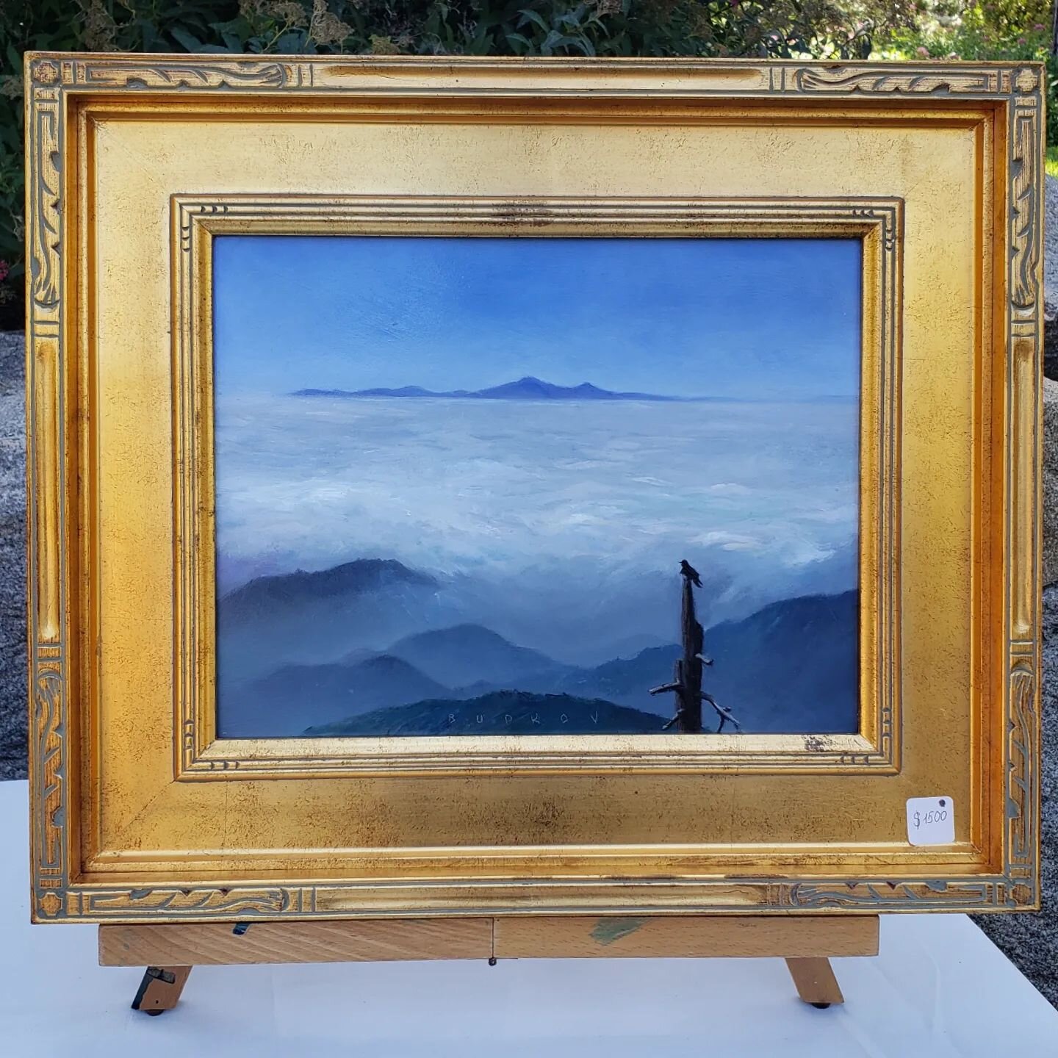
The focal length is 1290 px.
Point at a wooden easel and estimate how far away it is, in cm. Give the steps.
Position in the image: (491, 942)
Edge pixels: (100, 947), (877, 937)
Apparent size = √((877 - 100)² + (947 - 937)²) = 777 px
True size ≈ 41.6 cm
Distance from the camera = focal length × true size / apparent size = 1290 × 41.6 / 777 = 69.1 cm
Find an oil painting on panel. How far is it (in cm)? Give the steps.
Position in the image: (536, 483)
Edge pixels: (219, 483), (854, 483)
Apparent size = 854 - 219 = 635 px
True size ≈ 34.1 cm
Distance from the camera = focal length × true size / apparent size = 1290 × 34.1 / 635 = 69.3 cm
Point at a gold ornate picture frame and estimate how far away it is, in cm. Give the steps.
Position in the image: (493, 180)
Edge pixels: (34, 498), (1034, 469)
Apparent size = √((1034 - 34)² + (498 - 469)²) = 1000 px
True size ≈ 52.9 cm
Distance from the camera = focal length × true size / apparent size = 1290 × 52.9 / 1000 = 68.2 cm
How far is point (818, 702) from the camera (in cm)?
69.8
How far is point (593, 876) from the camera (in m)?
0.682
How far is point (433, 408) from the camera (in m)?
0.688
